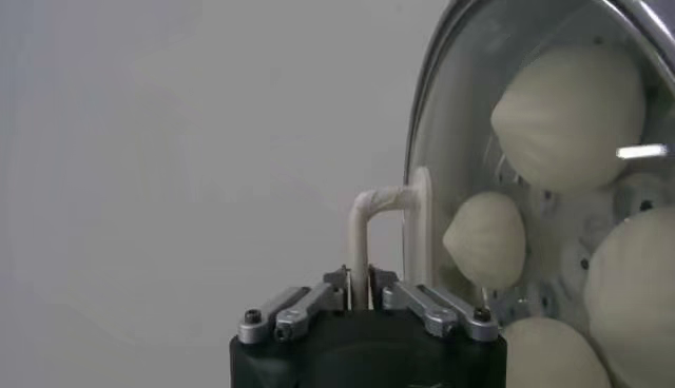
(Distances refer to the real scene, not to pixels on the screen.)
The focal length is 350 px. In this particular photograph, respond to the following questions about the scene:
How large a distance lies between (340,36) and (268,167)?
0.209 meters

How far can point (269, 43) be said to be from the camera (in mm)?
486

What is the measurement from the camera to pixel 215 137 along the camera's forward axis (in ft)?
1.620

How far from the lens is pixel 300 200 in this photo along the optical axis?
1.643 feet

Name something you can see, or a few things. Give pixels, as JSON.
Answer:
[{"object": "clear glass lid", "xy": [464, 127]}]

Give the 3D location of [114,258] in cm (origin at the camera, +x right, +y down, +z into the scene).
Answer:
(-32.6, 9.2, 49.9)

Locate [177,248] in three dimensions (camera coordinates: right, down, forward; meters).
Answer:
(-0.234, 0.076, 0.501)

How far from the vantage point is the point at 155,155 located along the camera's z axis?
1.620ft

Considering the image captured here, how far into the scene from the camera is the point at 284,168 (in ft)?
1.635

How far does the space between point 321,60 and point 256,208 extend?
228 mm

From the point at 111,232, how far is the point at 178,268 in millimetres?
110

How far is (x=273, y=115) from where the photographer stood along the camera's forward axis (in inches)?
19.41

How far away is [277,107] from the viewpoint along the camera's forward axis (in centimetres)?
49.2

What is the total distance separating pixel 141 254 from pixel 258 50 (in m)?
0.338

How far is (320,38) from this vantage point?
1.588ft
